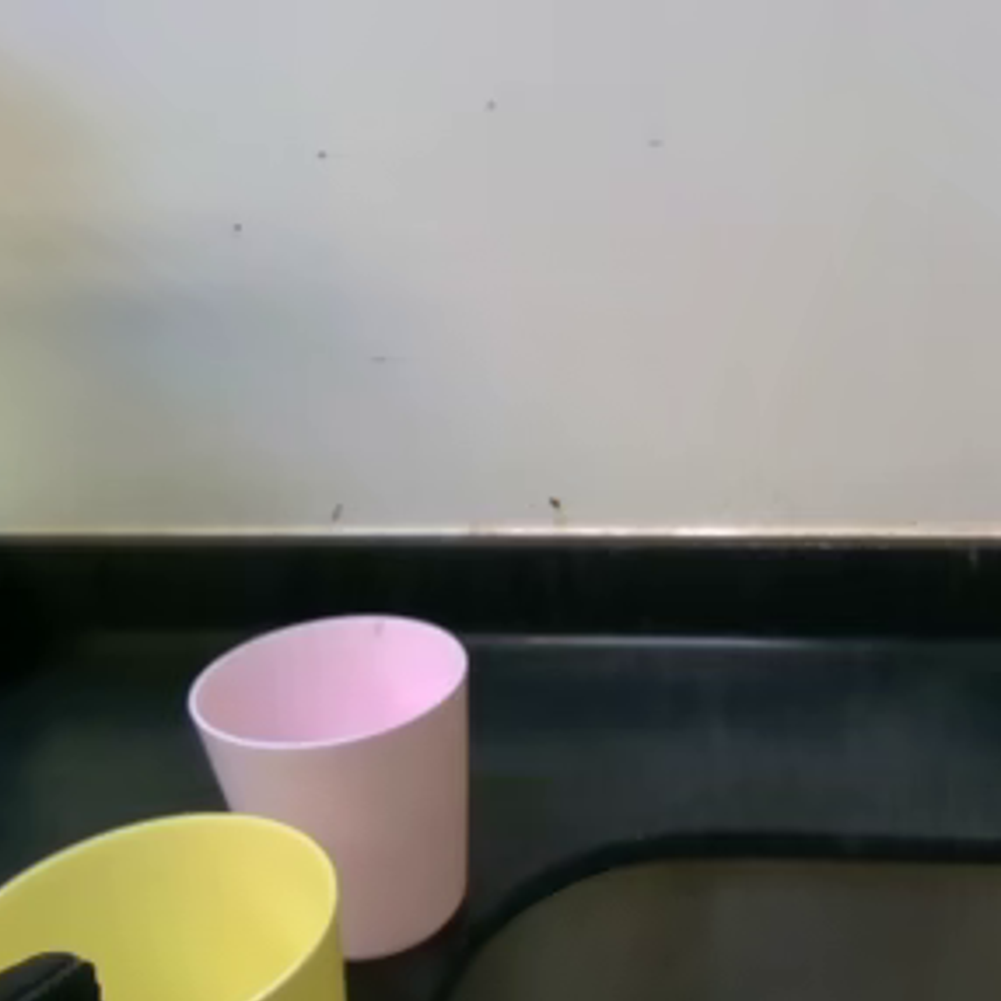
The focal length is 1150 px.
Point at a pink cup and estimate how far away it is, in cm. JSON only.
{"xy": [334, 698], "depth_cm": 35.1}
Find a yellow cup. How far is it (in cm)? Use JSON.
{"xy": [187, 897], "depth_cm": 27.0}
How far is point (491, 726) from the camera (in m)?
0.451
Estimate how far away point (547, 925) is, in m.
0.359
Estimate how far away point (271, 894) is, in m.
0.269
